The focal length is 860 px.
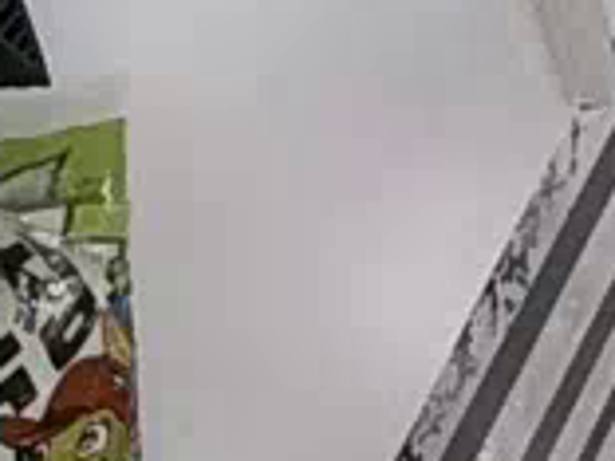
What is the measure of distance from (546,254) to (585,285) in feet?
1.904

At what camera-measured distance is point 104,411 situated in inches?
12.32

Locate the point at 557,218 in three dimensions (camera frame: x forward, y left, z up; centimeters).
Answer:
(292.9, -86.6, 3.9)

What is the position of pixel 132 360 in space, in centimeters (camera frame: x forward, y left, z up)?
(32.2, 6.5, -4.9)

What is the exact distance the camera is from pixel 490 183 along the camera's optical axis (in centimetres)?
63.3

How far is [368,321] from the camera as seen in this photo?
1.817ft

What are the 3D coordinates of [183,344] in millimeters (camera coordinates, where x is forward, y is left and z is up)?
(421, 60, -57)

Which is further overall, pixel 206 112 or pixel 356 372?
pixel 356 372

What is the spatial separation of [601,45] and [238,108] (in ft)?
1.114

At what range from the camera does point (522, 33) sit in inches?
23.62

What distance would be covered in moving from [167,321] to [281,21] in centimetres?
15.1

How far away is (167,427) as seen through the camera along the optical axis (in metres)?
0.430

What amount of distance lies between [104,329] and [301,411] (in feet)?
0.797

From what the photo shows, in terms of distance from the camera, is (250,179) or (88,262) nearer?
(88,262)

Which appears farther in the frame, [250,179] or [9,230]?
[250,179]

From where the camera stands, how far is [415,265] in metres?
0.583

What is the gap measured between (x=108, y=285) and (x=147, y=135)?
0.272 ft

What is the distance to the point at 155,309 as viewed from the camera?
399mm

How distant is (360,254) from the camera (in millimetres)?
521

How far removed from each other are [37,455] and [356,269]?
26.6 cm

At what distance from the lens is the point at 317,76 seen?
441mm

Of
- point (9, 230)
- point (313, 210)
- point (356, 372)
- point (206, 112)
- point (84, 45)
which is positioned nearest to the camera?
point (9, 230)

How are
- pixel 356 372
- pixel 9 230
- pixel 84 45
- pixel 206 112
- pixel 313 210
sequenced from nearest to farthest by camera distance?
pixel 9 230
pixel 84 45
pixel 206 112
pixel 313 210
pixel 356 372
